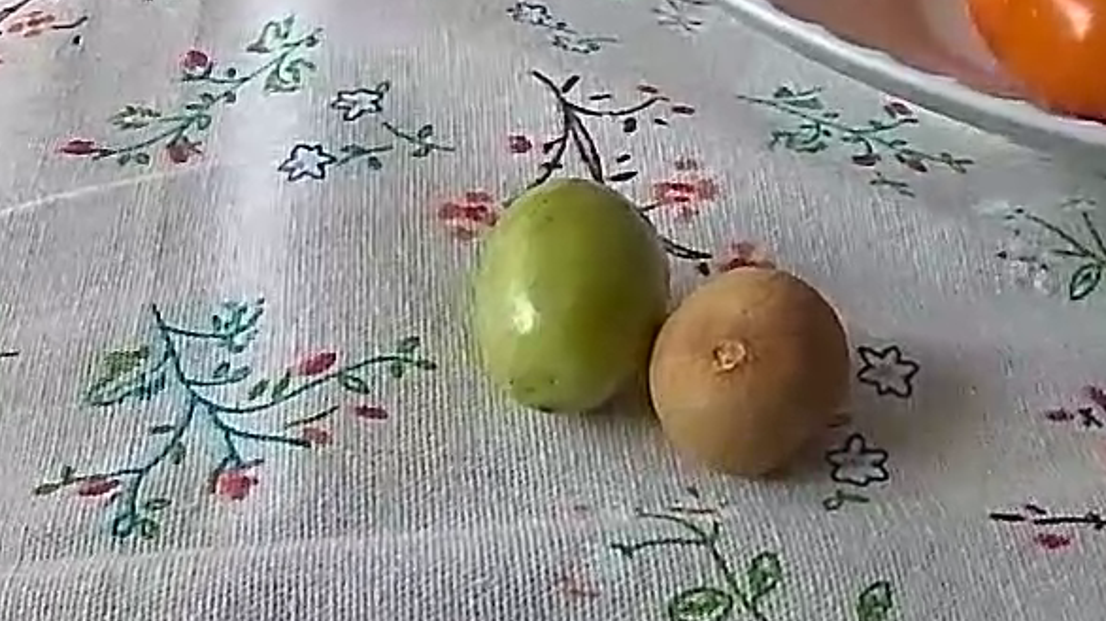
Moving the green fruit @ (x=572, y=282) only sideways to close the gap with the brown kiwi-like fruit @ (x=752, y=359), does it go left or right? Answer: right
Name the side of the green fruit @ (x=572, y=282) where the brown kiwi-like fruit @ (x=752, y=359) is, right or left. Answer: right
